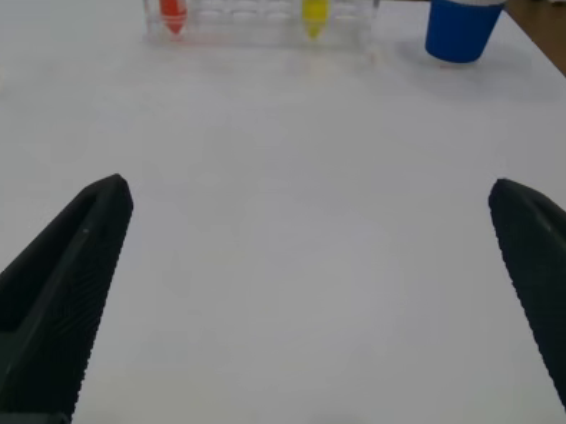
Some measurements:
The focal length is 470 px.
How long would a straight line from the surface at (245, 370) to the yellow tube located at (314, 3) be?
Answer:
37.8 cm
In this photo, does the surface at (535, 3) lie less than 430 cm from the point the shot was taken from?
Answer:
yes
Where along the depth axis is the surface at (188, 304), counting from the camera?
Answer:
26.6 cm
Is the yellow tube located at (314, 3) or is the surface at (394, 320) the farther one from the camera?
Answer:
the yellow tube located at (314, 3)
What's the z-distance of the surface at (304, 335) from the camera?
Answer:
25.5 cm
